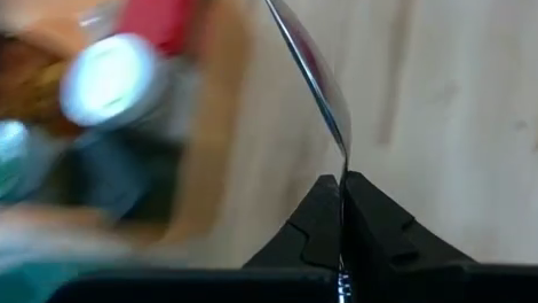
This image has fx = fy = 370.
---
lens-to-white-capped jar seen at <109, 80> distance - 7.1 in
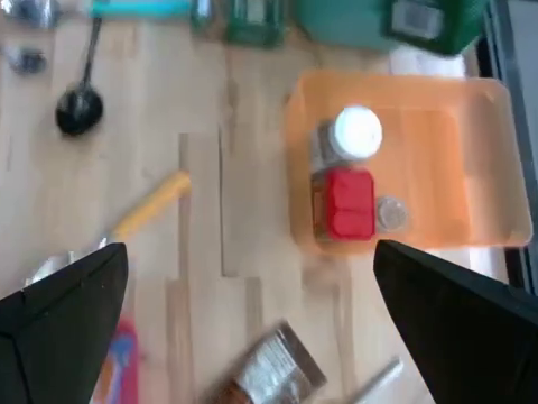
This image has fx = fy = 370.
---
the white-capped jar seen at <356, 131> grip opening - 1.6 in
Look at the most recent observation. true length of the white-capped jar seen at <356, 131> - 2.5 in
